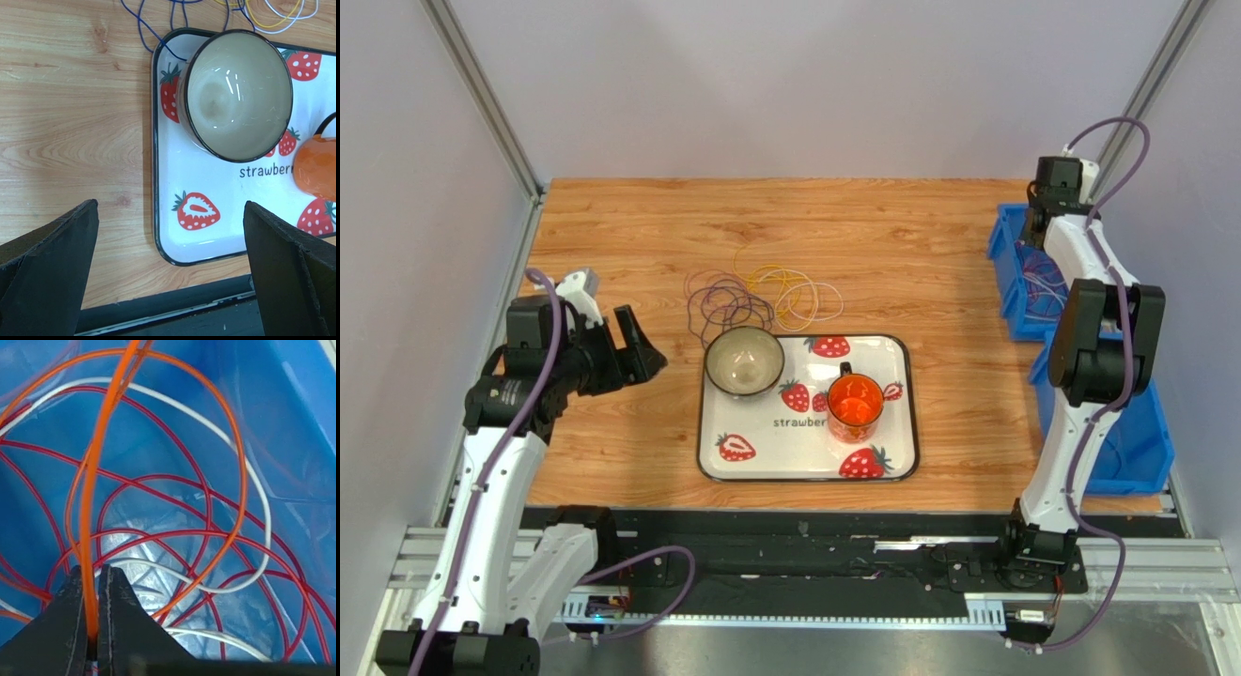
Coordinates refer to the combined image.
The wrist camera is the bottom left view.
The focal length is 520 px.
Along the viewing direction, how far away is the spot at pixel x=7, y=606?
Options: 1148 mm | 381 mm | 662 mm | 220 mm

220 mm

Along the viewing direction, how far away is the spot at pixel x=56, y=502?
Options: 486 mm | 224 mm | 1054 mm | 2289 mm

224 mm

Along the viewing direction, how far away is the spot at pixel x=32, y=440?
Options: 379 mm | 128 mm | 221 mm | 653 mm

221 mm

Along the viewing direction, how far away is the spot at pixel x=229, y=374?
Options: 161 mm | 292 mm

161 mm

Along the viewing direction, how far away is the spot at pixel x=193, y=636?
Options: 670 mm | 333 mm | 473 mm | 235 mm

235 mm

